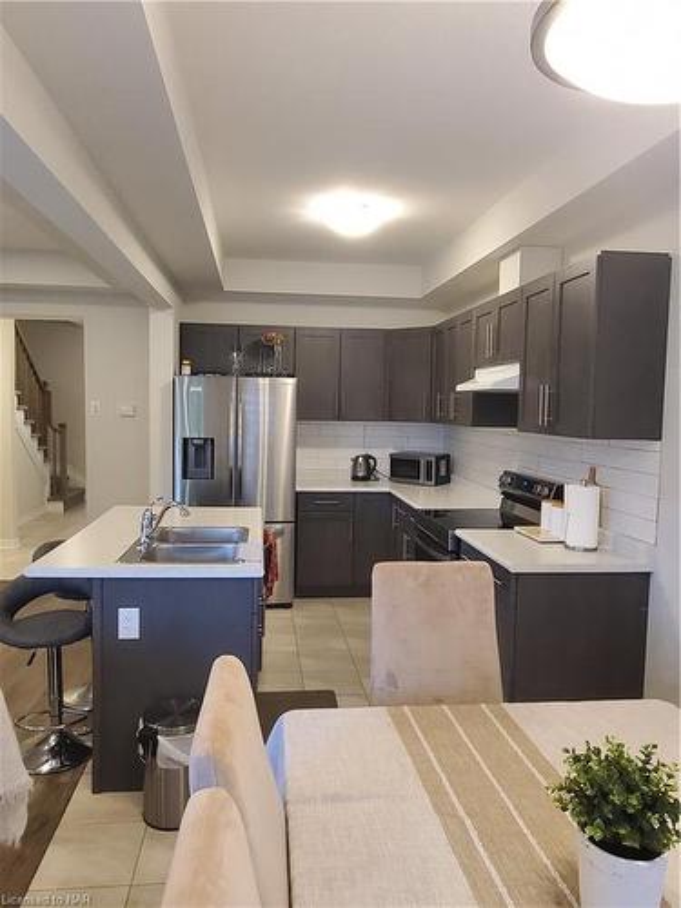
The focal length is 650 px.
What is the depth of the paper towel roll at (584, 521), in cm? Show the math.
Edges: (582, 483), (581, 550)
Real span ≈ 30.2 cm
Apparent span = sqrt((582 - 581)^2 + (550 - 483)^2) = 67 px
Depth = focal length * real span / apparent span = 650 * 30.2 / 67 = 293.0 cm
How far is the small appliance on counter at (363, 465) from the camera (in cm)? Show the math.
Edges: (364, 453), (364, 482)
Real span ≈ 24.4 cm
Apparent span = 482 - 453 = 29 px
Depth = focal length * real span / apparent span = 650 * 24.4 / 29 = 546.9 cm
